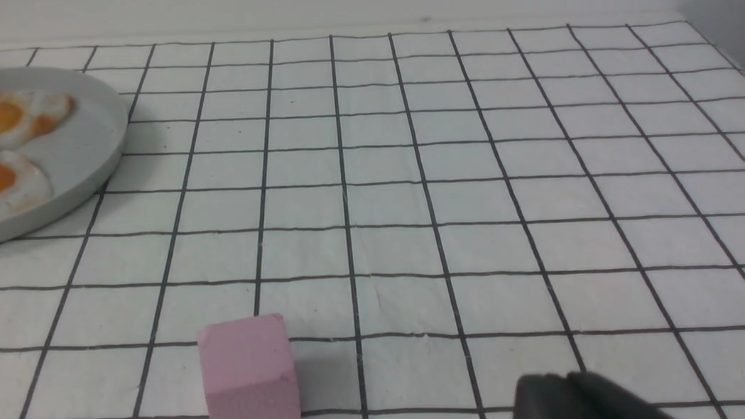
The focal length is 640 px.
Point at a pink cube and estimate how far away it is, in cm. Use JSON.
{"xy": [244, 345], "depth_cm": 25.0}
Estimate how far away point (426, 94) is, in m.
0.462
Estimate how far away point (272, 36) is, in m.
0.538
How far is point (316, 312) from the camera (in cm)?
31.1
